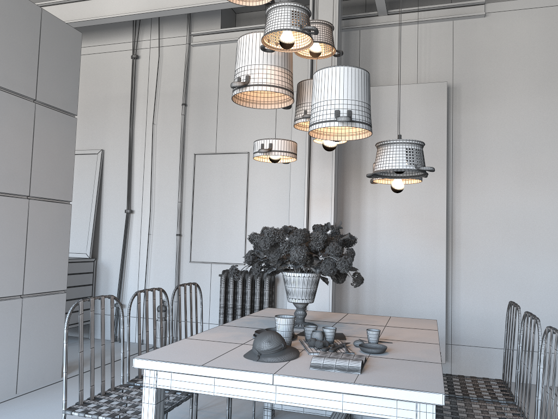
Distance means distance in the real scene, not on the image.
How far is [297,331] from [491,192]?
313 cm

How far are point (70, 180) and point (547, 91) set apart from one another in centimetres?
474

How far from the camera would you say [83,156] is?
21.1 ft

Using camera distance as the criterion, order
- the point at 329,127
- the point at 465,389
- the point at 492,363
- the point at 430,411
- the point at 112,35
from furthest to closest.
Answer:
the point at 112,35, the point at 492,363, the point at 465,389, the point at 329,127, the point at 430,411

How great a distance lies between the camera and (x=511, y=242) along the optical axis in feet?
15.9

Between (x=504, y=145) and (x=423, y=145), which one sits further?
(x=504, y=145)

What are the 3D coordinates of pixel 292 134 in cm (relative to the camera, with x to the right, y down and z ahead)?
(15, -84, 543)

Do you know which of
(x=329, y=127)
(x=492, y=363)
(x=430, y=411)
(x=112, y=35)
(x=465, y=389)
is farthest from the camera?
(x=112, y=35)

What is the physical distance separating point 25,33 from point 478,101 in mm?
4310

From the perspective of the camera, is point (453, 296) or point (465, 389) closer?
point (465, 389)

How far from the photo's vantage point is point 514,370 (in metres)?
4.75

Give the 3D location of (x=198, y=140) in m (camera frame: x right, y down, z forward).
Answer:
(-1.00, -0.85, 5.97)

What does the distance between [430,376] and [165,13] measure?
5015mm

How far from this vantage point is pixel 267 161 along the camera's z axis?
3696mm

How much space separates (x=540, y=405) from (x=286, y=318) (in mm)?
1169

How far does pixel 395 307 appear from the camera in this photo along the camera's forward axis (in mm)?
4959

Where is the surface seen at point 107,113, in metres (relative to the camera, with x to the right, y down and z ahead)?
(-2.28, -1.27, 6.40)

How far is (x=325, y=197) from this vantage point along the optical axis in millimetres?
4805

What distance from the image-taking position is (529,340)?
2335mm

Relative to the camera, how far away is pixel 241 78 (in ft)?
10.0

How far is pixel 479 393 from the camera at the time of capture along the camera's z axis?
9.13ft

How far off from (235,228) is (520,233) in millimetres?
3063

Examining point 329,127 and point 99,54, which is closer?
point 329,127
